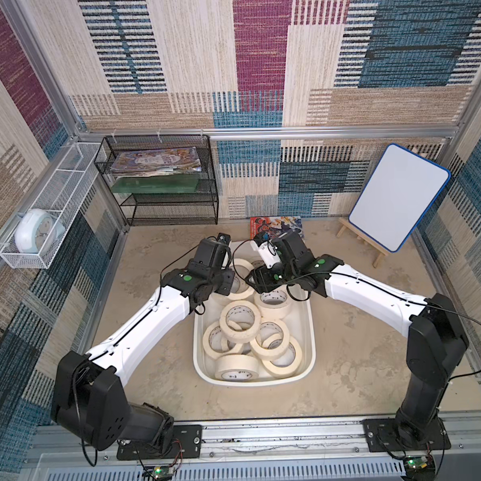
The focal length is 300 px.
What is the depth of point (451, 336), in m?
0.505
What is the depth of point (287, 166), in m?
1.096
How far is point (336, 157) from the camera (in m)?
1.077
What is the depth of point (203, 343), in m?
0.843
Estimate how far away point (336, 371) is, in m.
0.859
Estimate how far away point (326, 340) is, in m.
0.925
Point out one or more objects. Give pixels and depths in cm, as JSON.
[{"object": "black wire shelf rack", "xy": [172, 176], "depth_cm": 83.1}, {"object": "blue framed whiteboard", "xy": [401, 184], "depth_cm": 87.7}, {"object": "green book on shelf", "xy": [175, 183], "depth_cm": 102.9}, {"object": "colourful book on shelf", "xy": [177, 160], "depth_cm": 87.2}, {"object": "wooden easel stand", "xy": [354, 231], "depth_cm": 109.2}]
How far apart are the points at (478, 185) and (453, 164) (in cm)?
14.9
